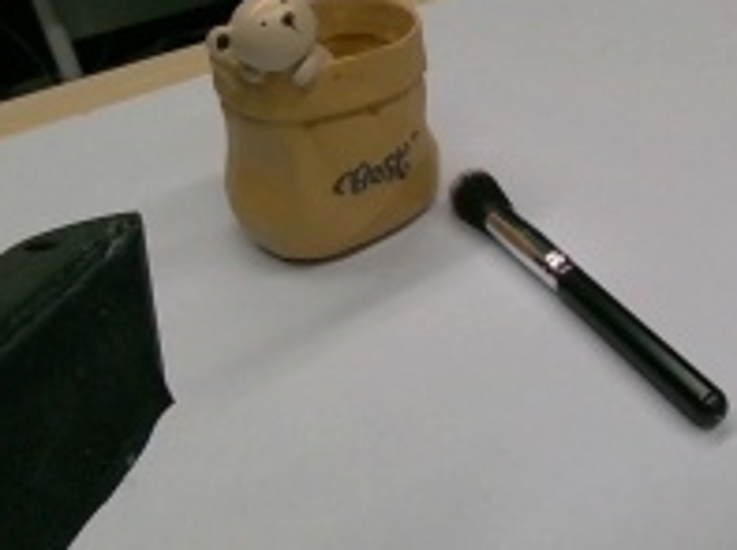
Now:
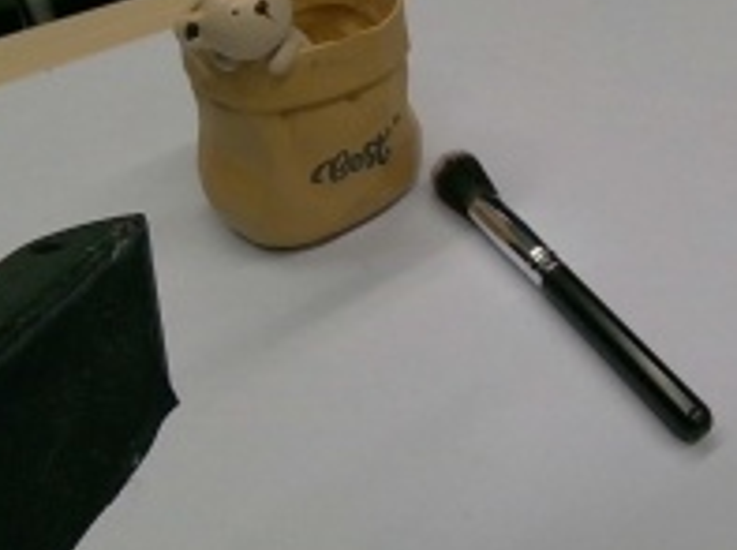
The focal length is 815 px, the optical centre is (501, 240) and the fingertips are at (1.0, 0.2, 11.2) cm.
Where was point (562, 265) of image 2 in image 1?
[576, 268]
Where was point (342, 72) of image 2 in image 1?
[363, 86]
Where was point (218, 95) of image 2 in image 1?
[246, 108]
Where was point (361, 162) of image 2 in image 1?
[381, 175]
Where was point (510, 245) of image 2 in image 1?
[525, 252]
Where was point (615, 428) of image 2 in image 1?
[631, 418]
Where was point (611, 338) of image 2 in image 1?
[628, 334]
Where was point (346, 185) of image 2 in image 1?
[366, 196]
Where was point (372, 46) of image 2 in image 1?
[391, 62]
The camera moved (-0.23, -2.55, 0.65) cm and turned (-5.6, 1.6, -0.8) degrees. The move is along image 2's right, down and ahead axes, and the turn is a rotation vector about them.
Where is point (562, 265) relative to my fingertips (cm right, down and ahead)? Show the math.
Match in image 1: (576, 268)
Lens distortion: small
Without the rotation = (576, 268) rotated by (5.6, -1.6, 0.8) degrees = (553, 189)
Parallax in y = 189 - 265 = -76 px
Pixels from centre = 189 - 240 = -51 px
Depth = (focal length * move down - pixels from centre * move ahead) / parallax = (815 * (-2.55) - (-51) * 0.65) / (-76) = (-2078.25 - (-33.15)) / (-76) = -2045.1 / (-76) = 26.9 cm
Right of the camera = (x - centre x) * depth / focal length = (562 - 501) * 26.9 / 815 = 2.0 cm
Down from the camera = (y - centre y) * depth / focal length = (265 - 240) * 26.9 / 815 = 0.8 cm
Offset = (right, down, depth) - fingertips = (2.0, 0.8, 26.9) - (1.0, 0.2, 11.2) = (1.0, 0.6, 15.7) cm
Would the fingertips close on that exact spot? no
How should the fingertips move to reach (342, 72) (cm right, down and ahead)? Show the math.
Match in image 1: (363, 86)
Lens distortion: small
Without the rotation = (363, 86) rotated by (5.6, -1.6, 0.8) degrees = (339, -2)
Parallax in y = -2 - 72 = -74 px
Pixels from centre = -2 - 240 = -242 px
Depth = (focal length * move down - pixels from centre * move ahead) / parallax = (815 * (-2.55) - (-242) * 0.65) / (-74) = (-2078.25 - (-157.3)) / (-74) = -1920.95 / (-74) = 26.0 cm
Right of the camera = (x - centre x) * depth / focal length = (342 - 501) * 26.0 / 815 = -5.1 cm
Down from the camera = (y - centre y) * depth / focal length = (72 - 240) * 26.0 / 815 = -5.4 cm
Offset = (right, down, depth) - fingertips = (-5.1, -5.4, 26.0) - (1.0, 0.2, 11.2) = (-6.1, -5.6, 14.8) cm
Would the fingertips close on that exact spot? no
